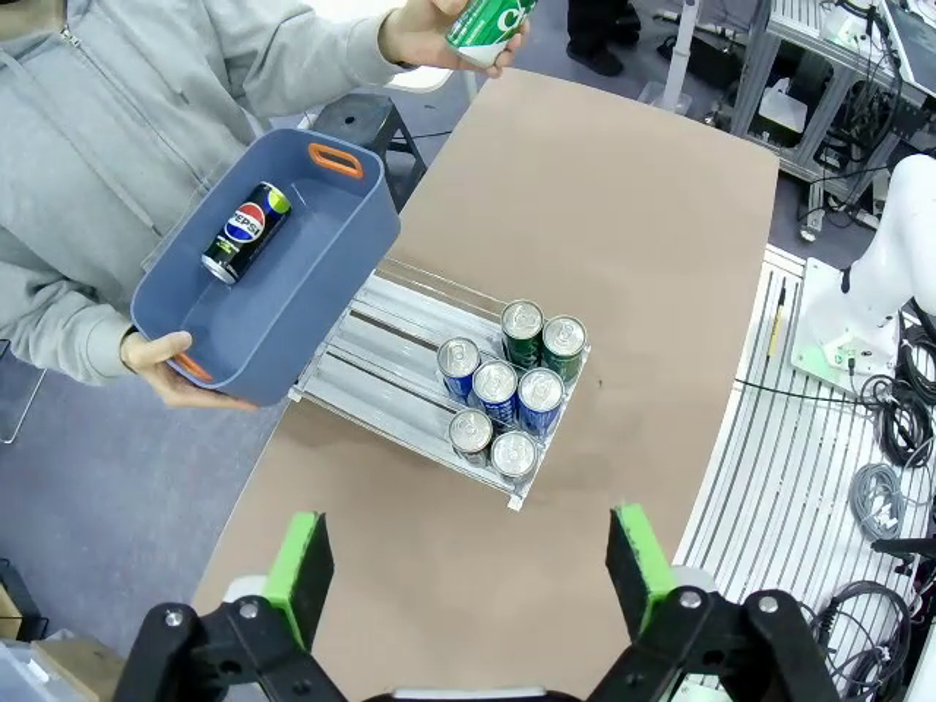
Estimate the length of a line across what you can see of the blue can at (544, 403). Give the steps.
Physical size ≈ 4.8 cm
Edge pixels: (519, 398), (561, 407)
Size in the image = sqrt((561 - 519)^2 + (407 - 398)^2) = 43 px
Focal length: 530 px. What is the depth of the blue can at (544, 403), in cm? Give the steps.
Distance = focal length * physical size / size in the image = 530 * 4.8 / 43 = 59.2 cm
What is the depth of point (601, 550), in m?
0.65
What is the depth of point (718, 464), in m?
0.80
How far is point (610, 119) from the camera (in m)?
0.90
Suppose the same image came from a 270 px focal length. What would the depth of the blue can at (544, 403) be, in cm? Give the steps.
Distance = focal length * physical size / size in the image = 270 * 4.8 / 43 = 30.1 cm
